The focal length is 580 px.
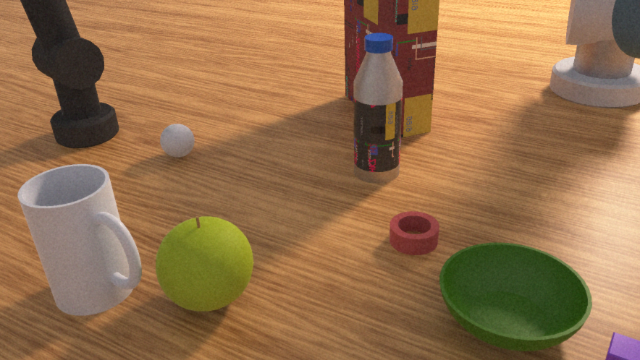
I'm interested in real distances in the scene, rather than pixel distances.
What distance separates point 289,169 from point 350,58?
0.767 feet

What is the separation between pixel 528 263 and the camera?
0.498 metres

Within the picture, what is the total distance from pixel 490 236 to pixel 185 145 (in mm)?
382

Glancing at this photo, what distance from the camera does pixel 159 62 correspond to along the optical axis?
3.527ft

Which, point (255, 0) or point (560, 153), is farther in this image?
point (255, 0)

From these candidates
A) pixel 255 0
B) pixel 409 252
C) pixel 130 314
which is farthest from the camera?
pixel 255 0

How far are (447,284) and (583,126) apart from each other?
1.390 feet

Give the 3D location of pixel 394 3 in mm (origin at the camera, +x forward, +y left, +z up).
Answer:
(681, -88, 208)

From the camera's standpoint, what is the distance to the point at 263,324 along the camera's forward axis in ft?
1.576

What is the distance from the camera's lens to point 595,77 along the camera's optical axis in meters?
0.837

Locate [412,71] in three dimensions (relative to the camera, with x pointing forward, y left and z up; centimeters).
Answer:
(72.6, -11.6, 13.7)

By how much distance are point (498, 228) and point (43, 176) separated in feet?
1.410

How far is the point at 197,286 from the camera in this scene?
45.5 cm

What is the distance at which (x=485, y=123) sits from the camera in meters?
0.799

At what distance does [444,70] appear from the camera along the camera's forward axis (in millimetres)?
985

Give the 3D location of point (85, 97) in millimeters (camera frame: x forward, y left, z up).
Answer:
(763, 310, 108)

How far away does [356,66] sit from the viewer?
83.4 centimetres

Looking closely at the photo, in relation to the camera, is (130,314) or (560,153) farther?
(560,153)

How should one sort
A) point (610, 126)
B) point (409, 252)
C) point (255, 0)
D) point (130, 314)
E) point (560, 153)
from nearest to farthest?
point (130, 314)
point (409, 252)
point (560, 153)
point (610, 126)
point (255, 0)

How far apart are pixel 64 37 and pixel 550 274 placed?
0.617 meters

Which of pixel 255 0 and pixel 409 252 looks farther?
pixel 255 0

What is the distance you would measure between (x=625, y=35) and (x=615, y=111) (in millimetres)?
439

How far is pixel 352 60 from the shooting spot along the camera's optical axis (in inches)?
33.27
